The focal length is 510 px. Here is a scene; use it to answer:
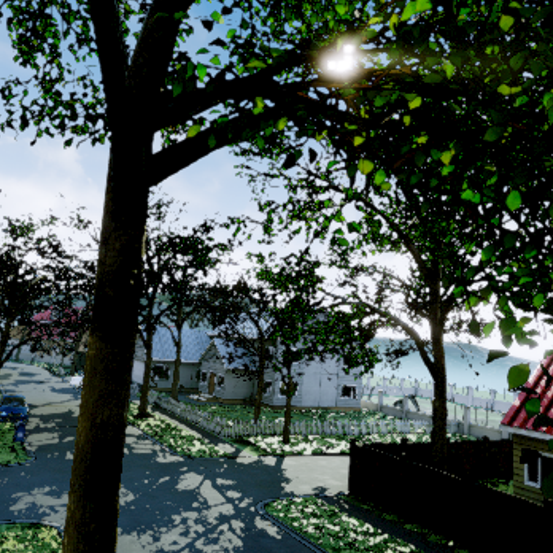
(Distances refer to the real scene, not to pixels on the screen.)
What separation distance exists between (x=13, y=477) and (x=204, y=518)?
833 centimetres

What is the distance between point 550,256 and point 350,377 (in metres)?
45.8

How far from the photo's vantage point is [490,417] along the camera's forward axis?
61.3 meters

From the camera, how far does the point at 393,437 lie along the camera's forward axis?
3756 cm

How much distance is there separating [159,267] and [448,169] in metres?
33.3

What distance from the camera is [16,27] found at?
1396 centimetres

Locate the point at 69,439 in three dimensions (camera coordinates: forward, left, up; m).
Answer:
(27.80, 11.38, -8.86)

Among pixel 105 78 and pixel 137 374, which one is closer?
pixel 105 78

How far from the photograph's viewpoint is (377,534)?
17685 mm

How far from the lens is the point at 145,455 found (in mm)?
25865

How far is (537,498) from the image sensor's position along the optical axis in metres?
21.2

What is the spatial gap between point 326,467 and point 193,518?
10.9m

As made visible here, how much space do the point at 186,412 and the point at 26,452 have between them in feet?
45.7

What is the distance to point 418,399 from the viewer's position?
75.0 m

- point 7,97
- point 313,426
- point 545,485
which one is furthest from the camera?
point 313,426

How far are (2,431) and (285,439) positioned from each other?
52.4 feet

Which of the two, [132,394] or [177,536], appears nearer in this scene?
[177,536]

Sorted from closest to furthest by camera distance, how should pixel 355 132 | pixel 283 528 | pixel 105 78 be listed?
pixel 355 132 → pixel 105 78 → pixel 283 528

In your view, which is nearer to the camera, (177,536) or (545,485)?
(545,485)

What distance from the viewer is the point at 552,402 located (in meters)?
21.9

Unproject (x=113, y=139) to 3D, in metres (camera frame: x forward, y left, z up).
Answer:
(5.66, 1.86, 1.57)

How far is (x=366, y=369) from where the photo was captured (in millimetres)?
19294

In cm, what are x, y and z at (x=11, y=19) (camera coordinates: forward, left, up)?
(1422, 771, 747)
